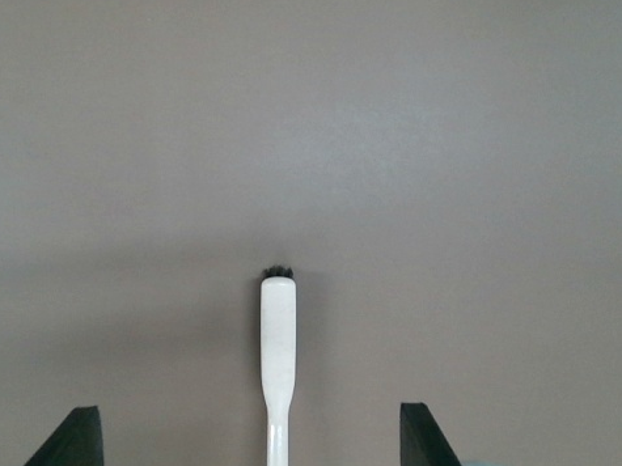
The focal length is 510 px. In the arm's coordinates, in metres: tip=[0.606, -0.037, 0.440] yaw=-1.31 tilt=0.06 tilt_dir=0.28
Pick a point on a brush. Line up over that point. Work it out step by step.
Brush: at (276, 286)
Where the gripper would land: (273, 257)
Gap right in the image ≈ 0.005 m
Gap up in the image ≈ -0.026 m
Image right, in the arm's axes = (cos(yaw), sin(yaw)) = (cos(-1.31), sin(-1.31)) = (0.258, -0.966)
Image up, in the arm's axes = (-sin(yaw), cos(yaw)) = (0.966, 0.258)
Move = gap right · image right + gap up · image up = 0.005 · (0.258, -0.966) + (-0.026) · (0.966, 0.258) = (-0.024, -0.012) m
Target = tip + move = (0.606, -0.037) + (-0.024, -0.012) = (0.582, -0.049) m
Distance to move = √((-0.024)² + (-0.012)²) = 0.027 m
Already lined up (within 0.02 m)? 0.027 ≥ 0.02, so no
